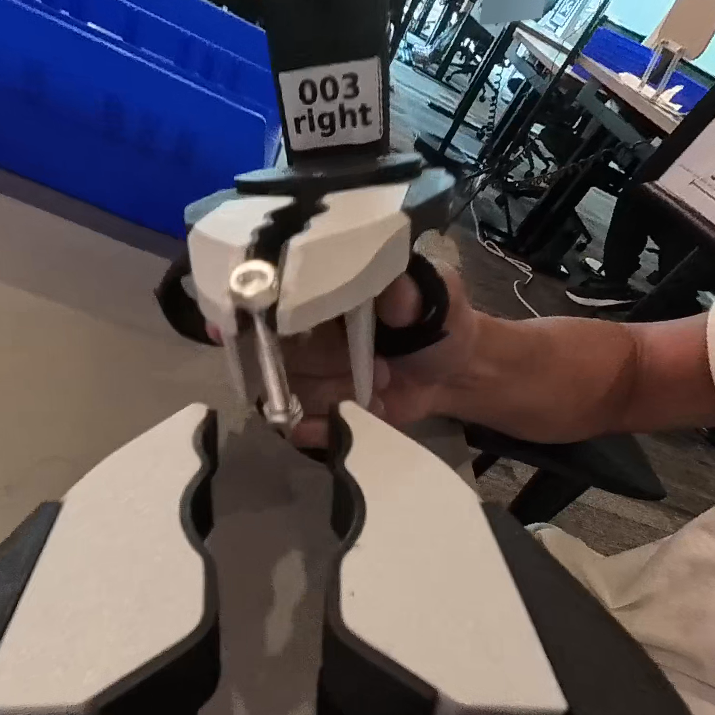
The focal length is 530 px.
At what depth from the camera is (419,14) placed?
223.76 inches

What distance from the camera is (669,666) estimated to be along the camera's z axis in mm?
374

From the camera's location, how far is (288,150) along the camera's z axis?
24.6cm

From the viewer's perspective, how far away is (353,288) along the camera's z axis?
0.437ft

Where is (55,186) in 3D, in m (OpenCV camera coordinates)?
(-0.213, -0.115, 0.366)

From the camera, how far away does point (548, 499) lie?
1.799ft

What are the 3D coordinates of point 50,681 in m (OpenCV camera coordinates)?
(-0.037, 0.039, 0.053)

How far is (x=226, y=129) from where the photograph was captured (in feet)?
1.11

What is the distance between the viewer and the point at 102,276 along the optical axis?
32.2 cm

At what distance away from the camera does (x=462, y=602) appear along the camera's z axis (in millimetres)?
73

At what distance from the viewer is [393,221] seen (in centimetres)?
15.1
